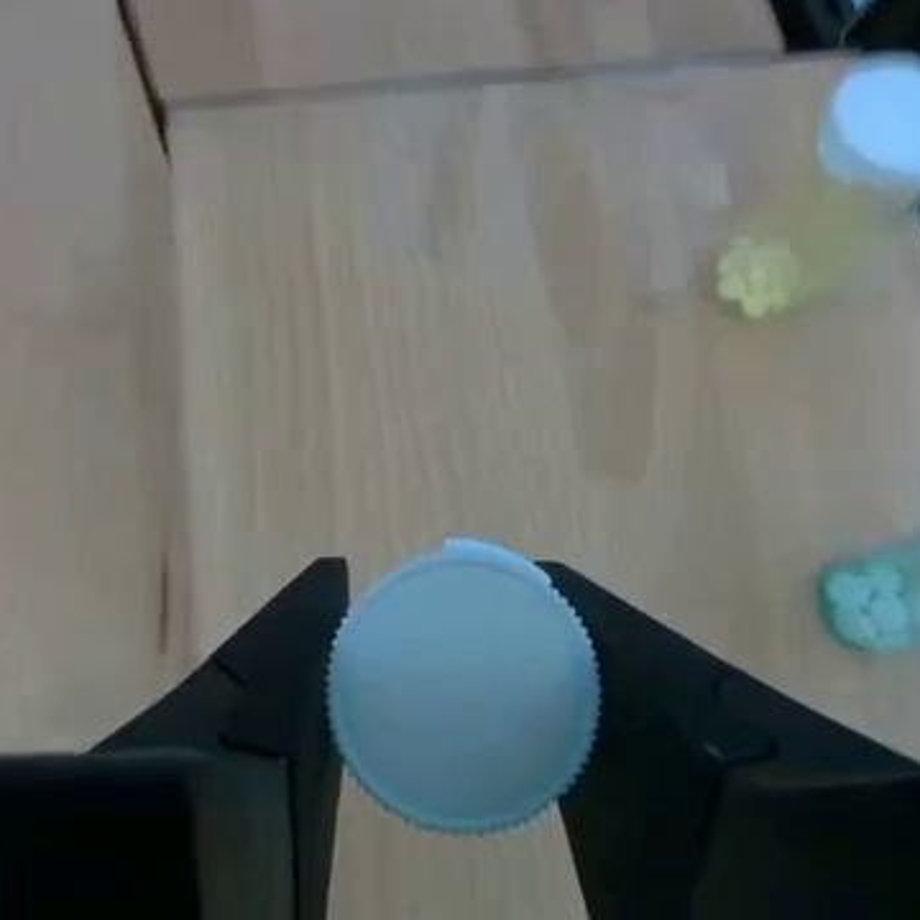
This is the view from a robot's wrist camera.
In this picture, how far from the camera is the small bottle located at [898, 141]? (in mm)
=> 149 millimeters
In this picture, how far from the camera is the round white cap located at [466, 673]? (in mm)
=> 79 millimeters
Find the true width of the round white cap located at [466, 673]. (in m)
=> 0.026 meters
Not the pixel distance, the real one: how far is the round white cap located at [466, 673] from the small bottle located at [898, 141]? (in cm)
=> 13.7 centimeters
